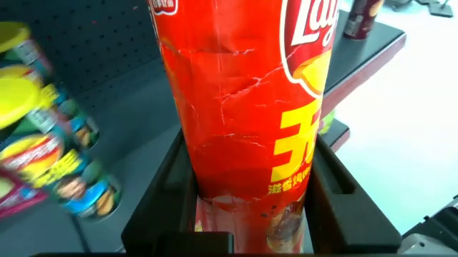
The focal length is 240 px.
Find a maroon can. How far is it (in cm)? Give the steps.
Pixel: (360, 18)
Edges: (350, 12), (373, 22)
Span in pixels = √((373 - 350)² + (22 - 12)²) = 25 px
Physical span ≈ 6.1 cm
Distance from the camera = focal length × physical span / span in pixels = 240 × 6.1 / 25 = 58.6 cm
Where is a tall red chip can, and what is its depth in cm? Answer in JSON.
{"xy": [230, 84], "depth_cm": 6.3}
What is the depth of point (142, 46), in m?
0.497
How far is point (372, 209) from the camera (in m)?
0.074
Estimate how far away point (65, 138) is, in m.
0.237
